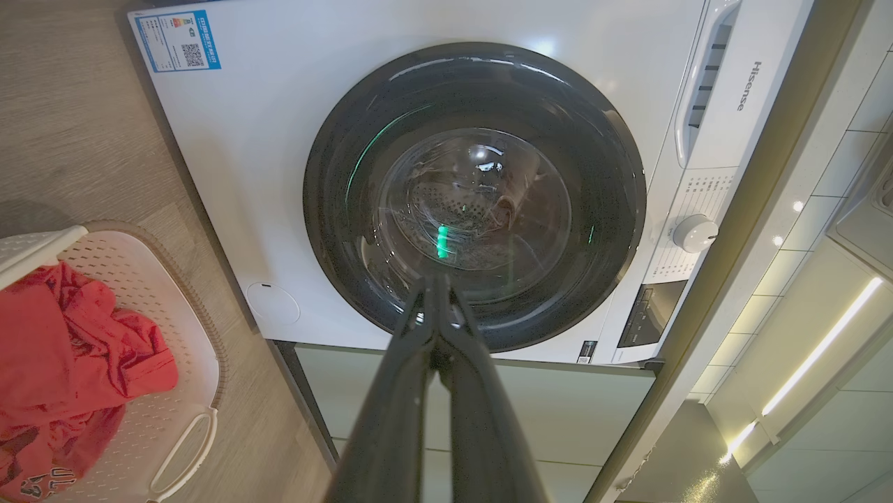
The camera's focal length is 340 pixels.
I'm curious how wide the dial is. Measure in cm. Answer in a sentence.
It measures about 5.0 cm.
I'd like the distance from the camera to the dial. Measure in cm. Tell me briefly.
Looks like 45.7 cm.
